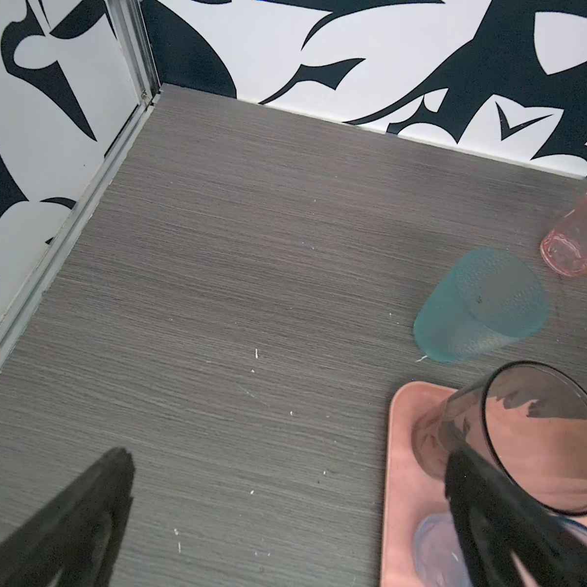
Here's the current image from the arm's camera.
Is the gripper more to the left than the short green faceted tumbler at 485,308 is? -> yes
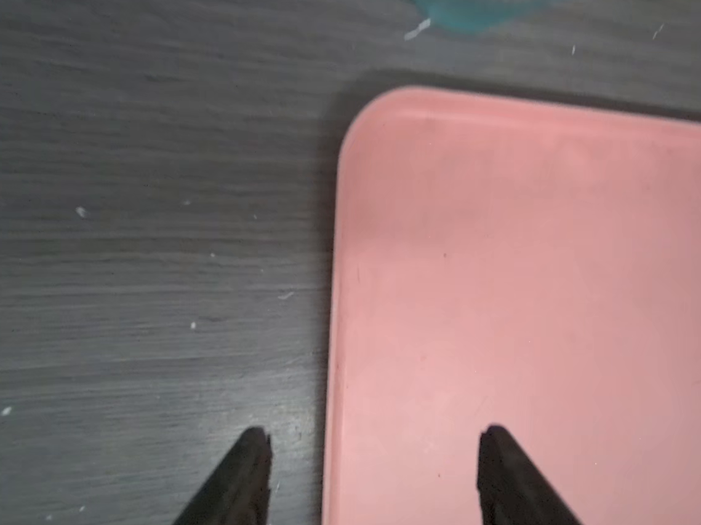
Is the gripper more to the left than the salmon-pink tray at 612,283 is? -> yes
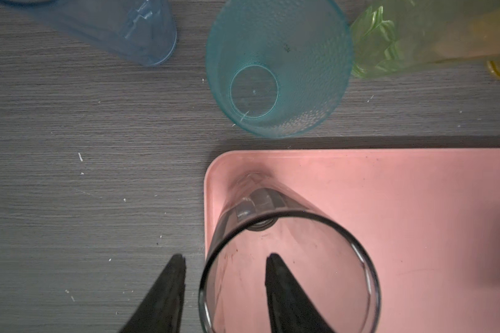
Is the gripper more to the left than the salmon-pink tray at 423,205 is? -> yes
